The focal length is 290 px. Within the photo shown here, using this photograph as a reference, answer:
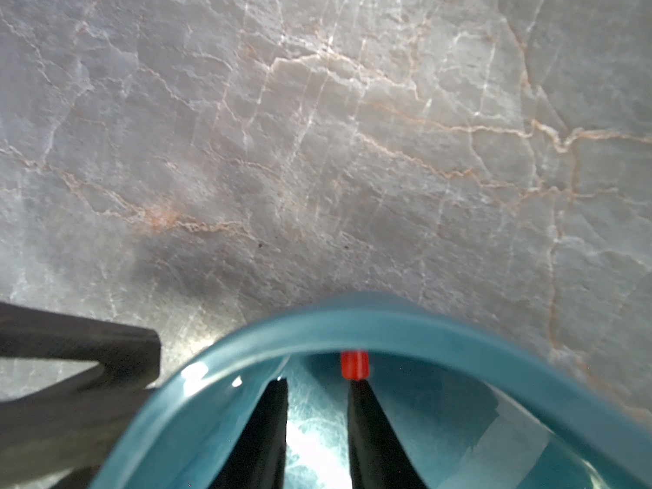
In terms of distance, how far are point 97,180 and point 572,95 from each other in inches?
7.20

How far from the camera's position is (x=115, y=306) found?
12.4 cm

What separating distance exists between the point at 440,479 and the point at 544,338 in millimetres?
60

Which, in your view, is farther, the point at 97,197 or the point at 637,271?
the point at 97,197

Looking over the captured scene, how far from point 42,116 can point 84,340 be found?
107 millimetres

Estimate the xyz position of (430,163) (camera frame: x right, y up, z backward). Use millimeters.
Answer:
(37, 27, -105)

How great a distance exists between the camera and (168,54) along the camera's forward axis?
11.4 centimetres

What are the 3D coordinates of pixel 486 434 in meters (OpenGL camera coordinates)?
(0.056, -0.062, -0.108)

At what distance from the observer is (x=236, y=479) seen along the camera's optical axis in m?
0.062

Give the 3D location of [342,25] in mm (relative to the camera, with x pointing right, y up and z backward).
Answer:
(6, 75, -106)

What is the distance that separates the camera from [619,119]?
0.322 feet

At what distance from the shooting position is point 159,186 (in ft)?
0.387

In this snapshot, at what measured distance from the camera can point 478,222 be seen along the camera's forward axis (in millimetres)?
105

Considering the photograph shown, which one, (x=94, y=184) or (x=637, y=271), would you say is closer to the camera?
(x=637, y=271)

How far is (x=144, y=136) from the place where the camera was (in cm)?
11.7

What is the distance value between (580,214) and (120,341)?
0.495 feet

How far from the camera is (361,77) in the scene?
0.106m

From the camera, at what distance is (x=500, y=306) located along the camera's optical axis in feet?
0.348

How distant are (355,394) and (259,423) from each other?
0.029 meters

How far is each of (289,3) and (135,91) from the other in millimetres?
71
